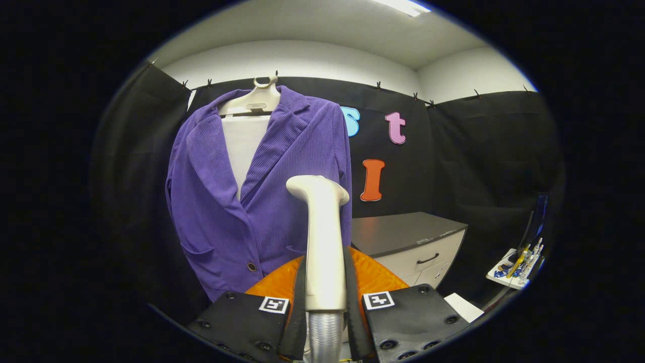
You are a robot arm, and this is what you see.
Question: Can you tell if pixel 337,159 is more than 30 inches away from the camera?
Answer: No.

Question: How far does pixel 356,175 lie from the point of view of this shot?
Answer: 41.5 inches.

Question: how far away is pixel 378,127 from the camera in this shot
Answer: 42.0 inches.

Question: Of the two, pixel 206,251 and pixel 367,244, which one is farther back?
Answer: Pixel 367,244.

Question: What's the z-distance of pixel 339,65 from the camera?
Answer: 44.9 inches.

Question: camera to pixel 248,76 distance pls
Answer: 37.6 inches.

